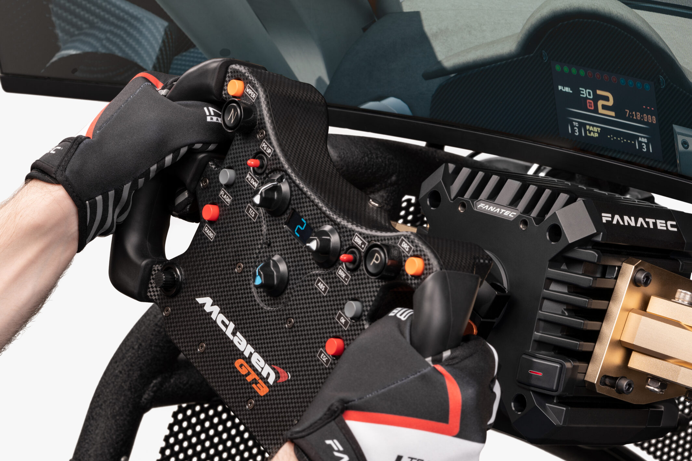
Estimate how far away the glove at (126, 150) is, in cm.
123.1
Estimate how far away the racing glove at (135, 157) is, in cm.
123.1
